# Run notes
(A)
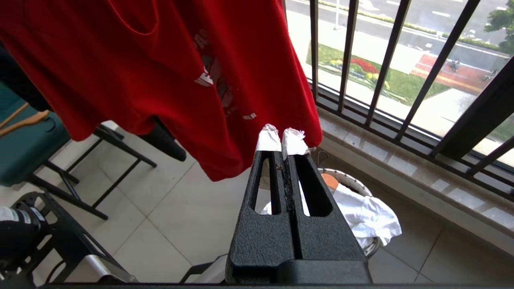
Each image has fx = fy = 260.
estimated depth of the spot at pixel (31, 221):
432 mm
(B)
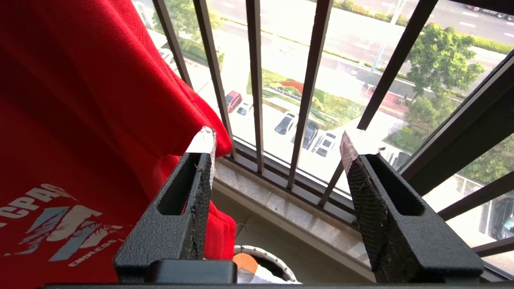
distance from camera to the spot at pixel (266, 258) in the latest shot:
811 mm
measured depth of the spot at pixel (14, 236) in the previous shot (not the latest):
408 mm
